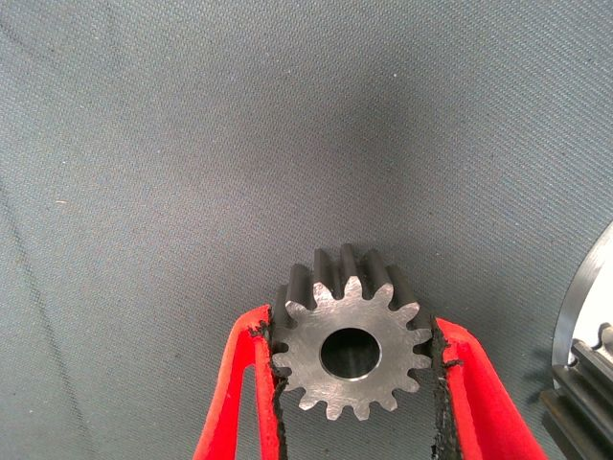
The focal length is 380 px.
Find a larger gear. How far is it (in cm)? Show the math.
Position in the image: (350, 342)
Opposite edges: (273, 332), (430, 332)
Span in the image = 430 - 273 = 157 px
True span ≈ 3.6 cm
Distance from the camera = focal length × true span / span in the image = 380 × 3.6 / 157 = 8.7 cm
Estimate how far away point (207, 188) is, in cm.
10.8
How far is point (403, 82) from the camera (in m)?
0.100
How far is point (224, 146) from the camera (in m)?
0.104
